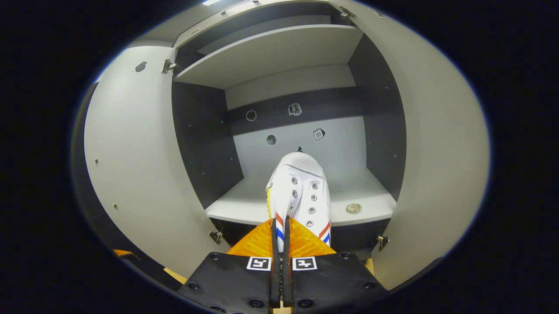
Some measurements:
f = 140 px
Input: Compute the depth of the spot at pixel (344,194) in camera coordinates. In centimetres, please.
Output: 31.2 cm
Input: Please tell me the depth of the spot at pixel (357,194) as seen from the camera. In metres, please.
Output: 0.298 m
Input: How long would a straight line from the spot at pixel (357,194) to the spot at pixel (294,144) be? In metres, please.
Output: 0.294 m
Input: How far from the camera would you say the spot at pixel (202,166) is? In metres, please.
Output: 0.362 m
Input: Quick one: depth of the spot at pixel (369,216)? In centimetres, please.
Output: 20.4 cm
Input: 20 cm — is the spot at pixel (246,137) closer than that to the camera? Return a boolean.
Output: false
